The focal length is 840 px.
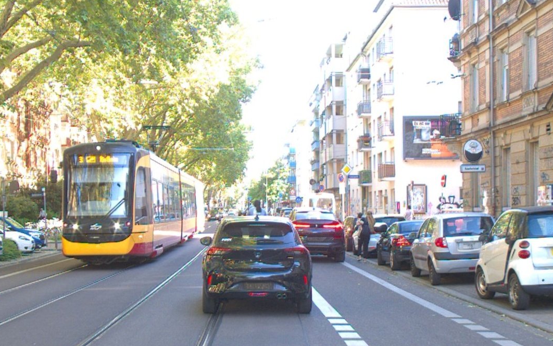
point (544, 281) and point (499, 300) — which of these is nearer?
point (544, 281)

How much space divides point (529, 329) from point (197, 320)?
459 centimetres

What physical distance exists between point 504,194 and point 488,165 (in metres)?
1.74

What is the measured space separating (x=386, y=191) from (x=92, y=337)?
53.1 m

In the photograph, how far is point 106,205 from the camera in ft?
79.0

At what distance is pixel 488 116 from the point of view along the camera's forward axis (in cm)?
3543

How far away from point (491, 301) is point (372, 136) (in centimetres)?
5477

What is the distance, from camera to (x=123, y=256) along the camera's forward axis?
78.1 feet

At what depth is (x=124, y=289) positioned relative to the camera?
16827 millimetres

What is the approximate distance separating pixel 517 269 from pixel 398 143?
44.1 m

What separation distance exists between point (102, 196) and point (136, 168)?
198 cm

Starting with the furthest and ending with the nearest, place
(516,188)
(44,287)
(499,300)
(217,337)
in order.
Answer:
(516,188) > (44,287) > (499,300) > (217,337)

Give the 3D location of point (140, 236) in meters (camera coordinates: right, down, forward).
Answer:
(-3.89, 1.75, 24.00)

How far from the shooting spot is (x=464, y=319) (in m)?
12.2

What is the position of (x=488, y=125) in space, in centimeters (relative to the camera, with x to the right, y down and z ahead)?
(886, -188, 3529)

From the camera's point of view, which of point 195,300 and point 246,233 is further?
point 195,300

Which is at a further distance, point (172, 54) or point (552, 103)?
point (172, 54)

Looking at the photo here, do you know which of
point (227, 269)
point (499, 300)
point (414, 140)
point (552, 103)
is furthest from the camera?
point (414, 140)

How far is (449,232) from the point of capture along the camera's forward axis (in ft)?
59.0

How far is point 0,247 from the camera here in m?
28.6

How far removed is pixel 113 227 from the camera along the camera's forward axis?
23.4m

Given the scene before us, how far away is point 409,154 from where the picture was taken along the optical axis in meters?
55.8

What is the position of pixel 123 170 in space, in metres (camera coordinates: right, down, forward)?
(-4.45, -0.07, 24.35)
